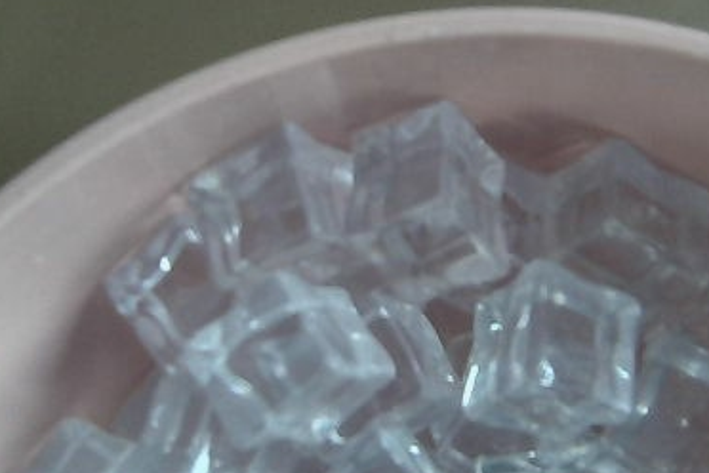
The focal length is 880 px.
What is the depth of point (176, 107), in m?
0.11
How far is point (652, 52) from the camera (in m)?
0.11
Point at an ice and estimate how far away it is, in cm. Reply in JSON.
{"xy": [555, 334], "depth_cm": 15.1}
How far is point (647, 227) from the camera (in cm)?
14.9
